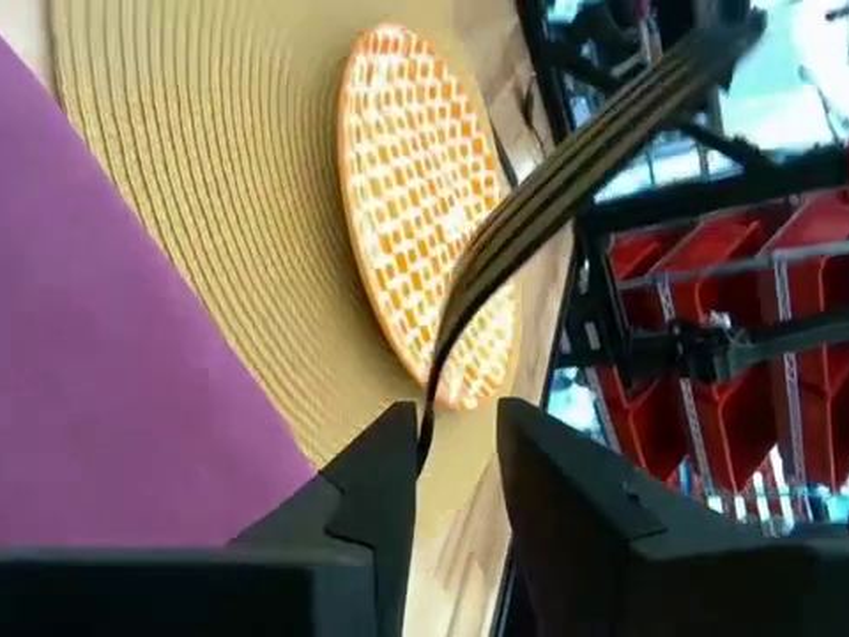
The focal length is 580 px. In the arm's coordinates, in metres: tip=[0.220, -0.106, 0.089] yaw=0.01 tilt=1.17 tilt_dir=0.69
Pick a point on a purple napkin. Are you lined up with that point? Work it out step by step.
Purple napkin: pixel (62, 422)
Spot straight below the gripper: (118, 442)
Gap right in the picture ≈ -0.016 m
Gap up in the picture ≈ 0.004 m
Picture right, in the arm's axes = (cos(yaw), sin(yaw)) = (cos(0.01), sin(0.01)) = (1.000, 0.010)
Picture up, in the arm's axes = (-sin(yaw), cos(yaw)) = (-0.010, 1.000)
Move = gap right · picture right + gap up · picture up = -0.016 · (1.000, 0.010) + 0.004 · (-0.010, 1.000) = (-0.016, 0.004) m
New position = tip + move = (0.220, -0.106) + (-0.016, 0.004) = (0.204, -0.102) m
Distance to move = √((-0.016)² + 0.004²) = 0.016 m
Lined up (within 0.02 m)? 0.016 < 0.02, so yes
